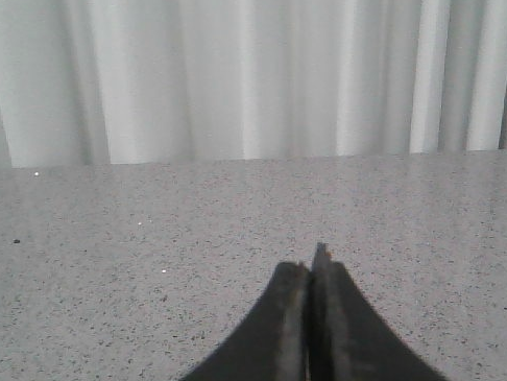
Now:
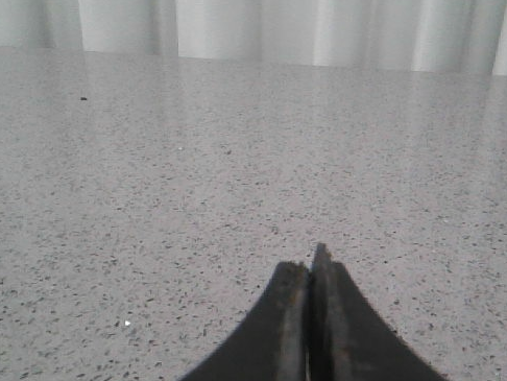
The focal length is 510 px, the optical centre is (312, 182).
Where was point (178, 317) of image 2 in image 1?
out of view
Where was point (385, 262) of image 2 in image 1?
out of view
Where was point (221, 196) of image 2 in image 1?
[157, 364]
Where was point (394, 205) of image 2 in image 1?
hidden
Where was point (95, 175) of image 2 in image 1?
[33, 353]
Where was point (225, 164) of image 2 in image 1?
[161, 316]
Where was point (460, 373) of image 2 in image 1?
out of view
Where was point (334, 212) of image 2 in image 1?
hidden
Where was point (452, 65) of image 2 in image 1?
[372, 148]
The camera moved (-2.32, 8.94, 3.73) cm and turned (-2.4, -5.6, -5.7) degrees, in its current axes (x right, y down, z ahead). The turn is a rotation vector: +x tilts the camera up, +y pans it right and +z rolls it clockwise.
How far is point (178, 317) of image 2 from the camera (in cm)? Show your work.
Same point in image 1: out of view, so can't triangulate
Depth by eye ~ 22.2 cm
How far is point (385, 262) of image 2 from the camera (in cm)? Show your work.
Same point in image 1: out of view, so can't triangulate
Depth by eye ~ 26.9 cm
